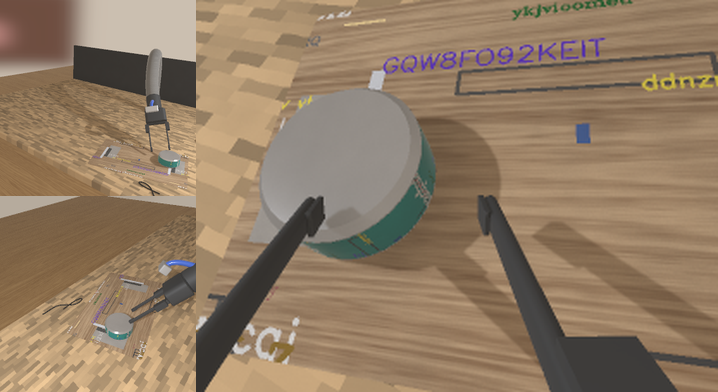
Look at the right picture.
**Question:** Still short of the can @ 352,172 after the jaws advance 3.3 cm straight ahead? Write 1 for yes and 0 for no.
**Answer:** 0

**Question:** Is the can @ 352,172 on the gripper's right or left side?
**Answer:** Left

